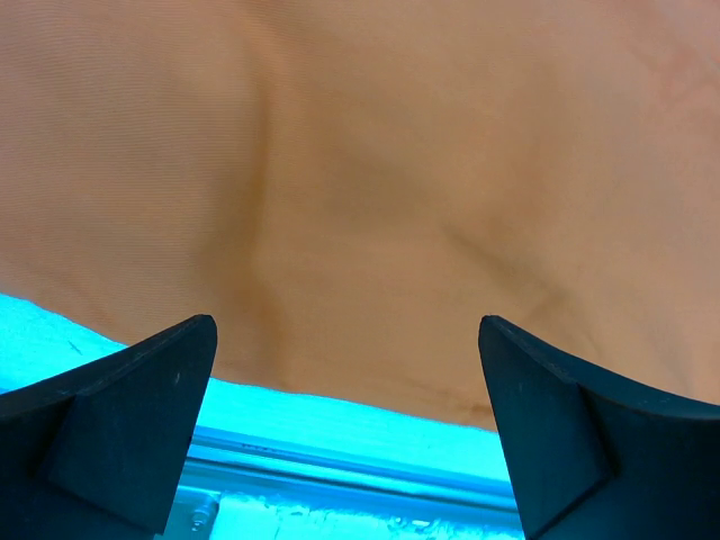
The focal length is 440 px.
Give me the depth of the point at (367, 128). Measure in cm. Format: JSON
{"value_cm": 21.7}
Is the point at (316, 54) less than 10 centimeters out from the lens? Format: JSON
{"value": false}
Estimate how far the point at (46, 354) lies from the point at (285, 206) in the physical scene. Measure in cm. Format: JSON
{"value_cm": 15.2}
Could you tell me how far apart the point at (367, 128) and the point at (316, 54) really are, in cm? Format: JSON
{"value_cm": 4.1}
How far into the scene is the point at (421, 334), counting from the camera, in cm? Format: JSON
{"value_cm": 26.1}
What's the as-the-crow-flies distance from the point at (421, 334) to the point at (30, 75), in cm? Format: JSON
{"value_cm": 22.8}
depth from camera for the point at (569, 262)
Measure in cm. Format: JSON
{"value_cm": 25.9}
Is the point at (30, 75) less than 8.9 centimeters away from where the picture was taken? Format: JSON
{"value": false}
